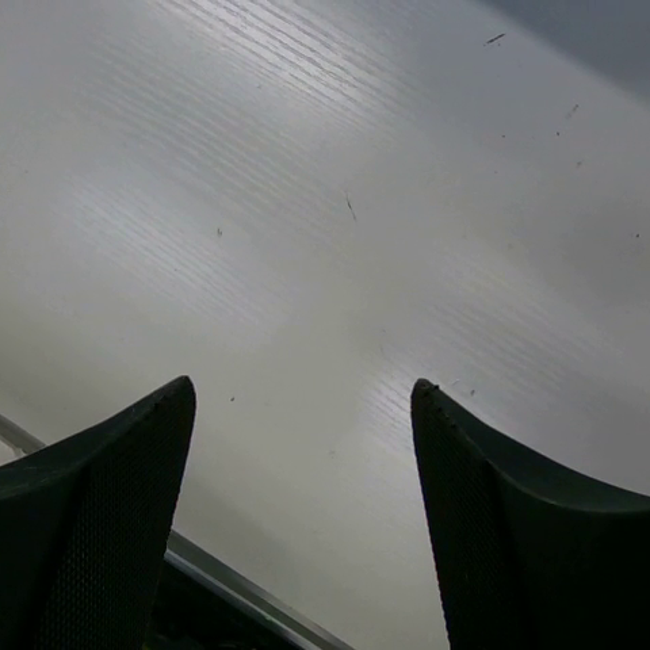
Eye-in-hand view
Q: Left or right of the gripper: the metal strip at pixel (x=184, y=555)?
A: left
Q: how far in front of the tool tip is the metal strip at pixel (x=184, y=555), along the approach
In centimeters, please. No need to be exact.
A: 3
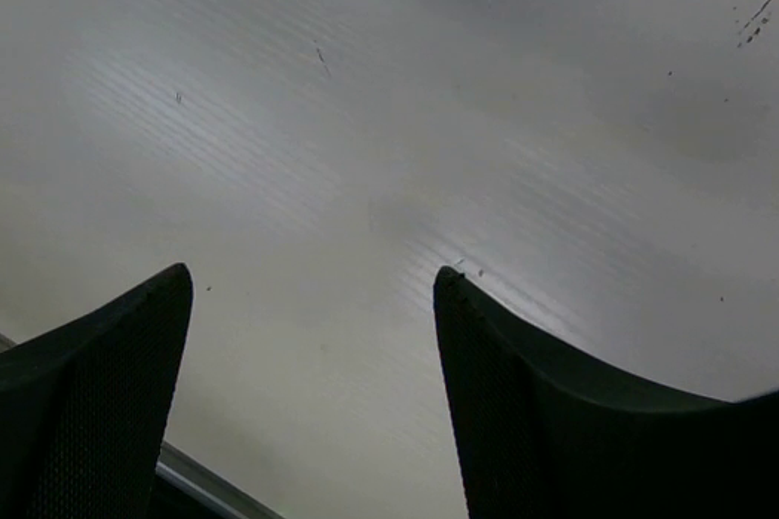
Q: Left or right of the gripper: the metal strip at pixel (x=177, y=467)?
A: left
Q: how far in front of the tool tip is the metal strip at pixel (x=177, y=467), along the approach
In centimeters, please. No need to be exact.
A: 2
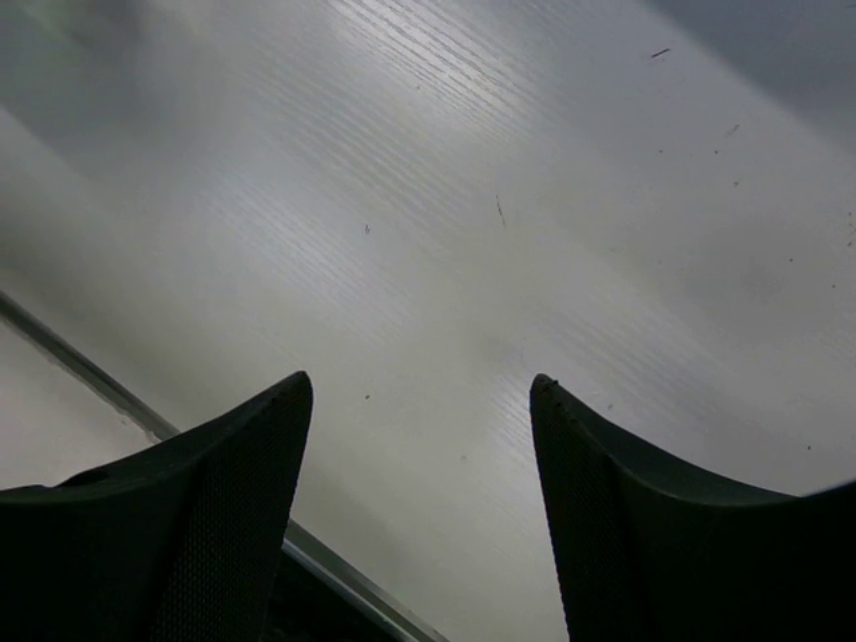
Q: Left or right of the gripper: the metal strip at pixel (x=301, y=547)?
A: left
